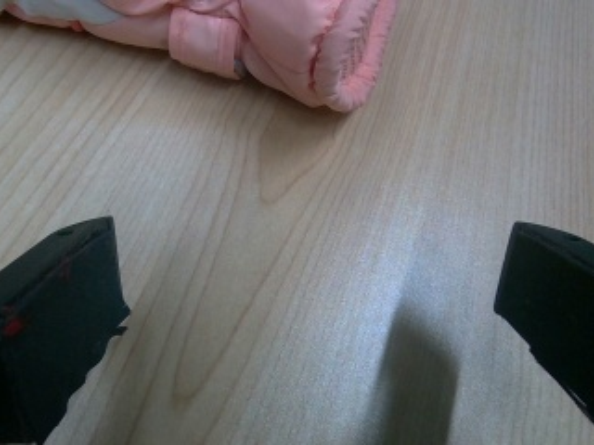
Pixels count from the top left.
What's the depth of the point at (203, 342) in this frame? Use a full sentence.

In this image, the depth of the point at (203, 342) is roughly 9.8 centimetres.

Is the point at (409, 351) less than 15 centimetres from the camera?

Yes

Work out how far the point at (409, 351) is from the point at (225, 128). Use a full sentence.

The point at (409, 351) and the point at (225, 128) sit about 8.5 centimetres from each other.

